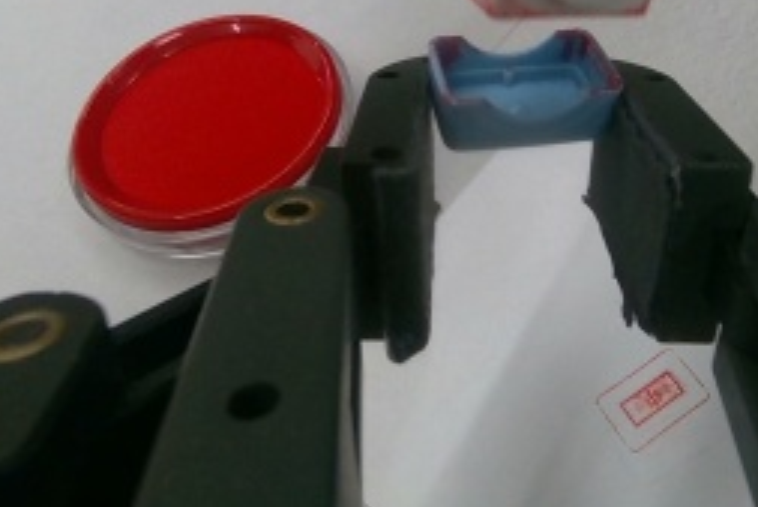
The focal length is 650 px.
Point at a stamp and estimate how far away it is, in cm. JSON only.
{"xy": [657, 394], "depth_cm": 14.2}
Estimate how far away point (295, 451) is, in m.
0.049
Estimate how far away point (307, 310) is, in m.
0.063
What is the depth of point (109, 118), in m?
0.184
